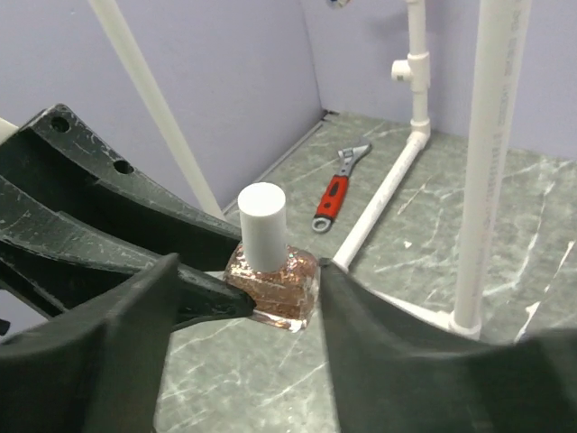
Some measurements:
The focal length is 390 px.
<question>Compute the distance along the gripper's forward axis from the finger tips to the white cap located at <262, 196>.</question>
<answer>0.6 centimetres from the fingertips.</answer>
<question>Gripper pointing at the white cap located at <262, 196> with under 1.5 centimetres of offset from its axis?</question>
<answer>No</answer>
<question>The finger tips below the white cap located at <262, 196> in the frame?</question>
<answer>Yes.</answer>
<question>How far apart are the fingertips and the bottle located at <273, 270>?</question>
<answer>The fingertips are 1.1 centimetres from the bottle located at <273, 270>.</answer>
